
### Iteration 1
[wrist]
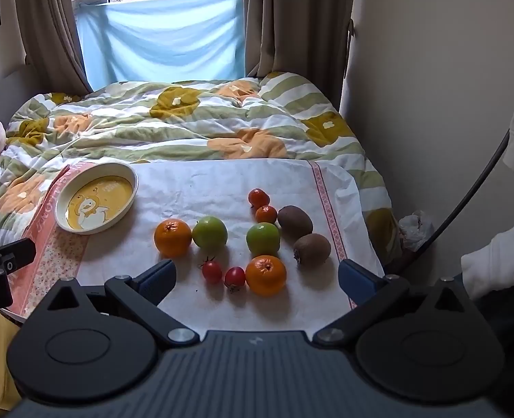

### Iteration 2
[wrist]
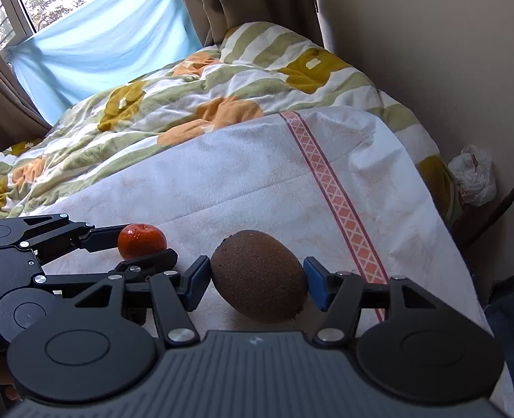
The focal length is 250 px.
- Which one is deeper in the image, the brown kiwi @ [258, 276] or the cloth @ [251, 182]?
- the cloth
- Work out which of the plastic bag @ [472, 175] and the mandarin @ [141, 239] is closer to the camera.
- the mandarin
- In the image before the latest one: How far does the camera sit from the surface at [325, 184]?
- 51.3cm
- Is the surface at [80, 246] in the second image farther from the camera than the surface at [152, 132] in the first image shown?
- no
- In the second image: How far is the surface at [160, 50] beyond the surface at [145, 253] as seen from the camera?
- 96.7cm
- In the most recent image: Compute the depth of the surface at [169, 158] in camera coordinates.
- 28.5cm
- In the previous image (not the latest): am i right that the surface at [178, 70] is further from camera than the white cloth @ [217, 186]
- yes
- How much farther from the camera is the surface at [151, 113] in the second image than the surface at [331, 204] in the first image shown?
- 21.8cm
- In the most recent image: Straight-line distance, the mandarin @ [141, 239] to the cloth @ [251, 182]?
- 10.9cm
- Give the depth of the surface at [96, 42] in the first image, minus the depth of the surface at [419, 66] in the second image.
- 62.9cm
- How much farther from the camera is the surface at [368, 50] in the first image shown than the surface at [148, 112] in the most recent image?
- 32.2cm
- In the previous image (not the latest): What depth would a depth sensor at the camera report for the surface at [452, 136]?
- 61.8cm
